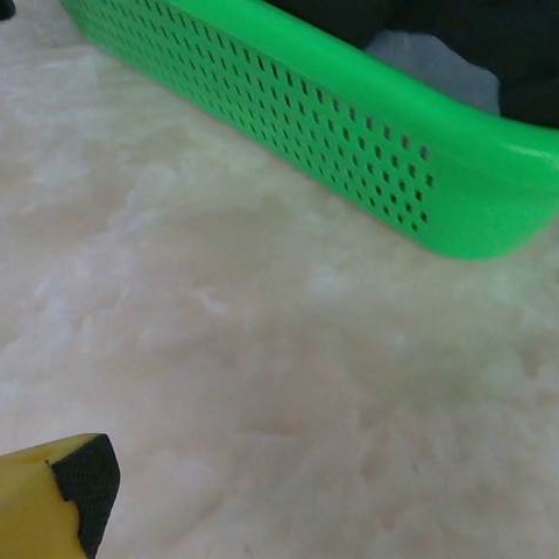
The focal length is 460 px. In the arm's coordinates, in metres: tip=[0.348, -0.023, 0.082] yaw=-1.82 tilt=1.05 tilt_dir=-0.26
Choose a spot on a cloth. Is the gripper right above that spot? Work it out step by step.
Cloth: at (423, 57)
Where the gripper would land: (338, 510)
Offset right in the image ≈ 0.033 m
Offset up in the image ≈ 0.148 m
Image right, in the arm's axes = (cos(yaw), sin(yaw)) = (cos(-1.82), sin(-1.82)) = (-0.247, -0.969)
Image up, in the arm's axes = (-sin(yaw), cos(yaw)) = (0.969, -0.247)
Move = offset right * image right + offset up * image up = 0.033 * (-0.247, -0.969) + 0.148 * (0.969, -0.247) = (0.135, -0.069) m
Goal = tip + move = (0.348, -0.023) + (0.135, -0.069) = (0.483, -0.092) m
Length of the move = sqrt(0.135^2 + (-0.069)^2) = 0.152 m
Lined up (within 0.02 m)? 0.152 >= 0.02, so no
